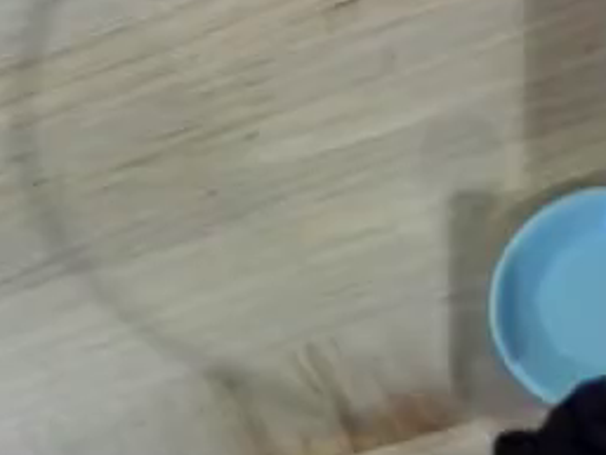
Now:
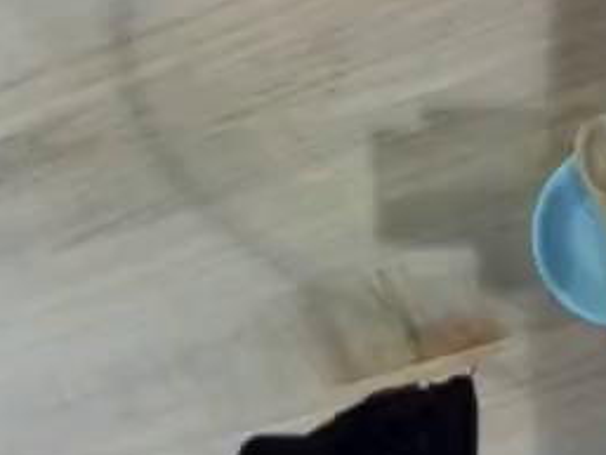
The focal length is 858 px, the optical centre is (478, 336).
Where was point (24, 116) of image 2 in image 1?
out of view
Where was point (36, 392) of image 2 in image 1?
out of view
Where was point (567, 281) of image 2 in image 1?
[529, 360]
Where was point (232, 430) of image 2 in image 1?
out of view
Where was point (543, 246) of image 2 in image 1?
[502, 319]
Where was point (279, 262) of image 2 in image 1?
[187, 337]
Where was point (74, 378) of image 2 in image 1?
out of view
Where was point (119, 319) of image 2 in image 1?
out of view
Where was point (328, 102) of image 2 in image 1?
[246, 149]
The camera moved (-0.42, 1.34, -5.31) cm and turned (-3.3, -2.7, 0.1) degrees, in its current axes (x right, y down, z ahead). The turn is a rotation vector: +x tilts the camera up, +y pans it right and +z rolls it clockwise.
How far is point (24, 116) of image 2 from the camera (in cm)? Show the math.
Match in image 1: out of view, so can't triangulate
Estimated depth ≈ 32.6 cm
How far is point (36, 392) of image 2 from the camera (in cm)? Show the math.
Match in image 1: out of view, so can't triangulate
Estimated depth ≈ 37.2 cm
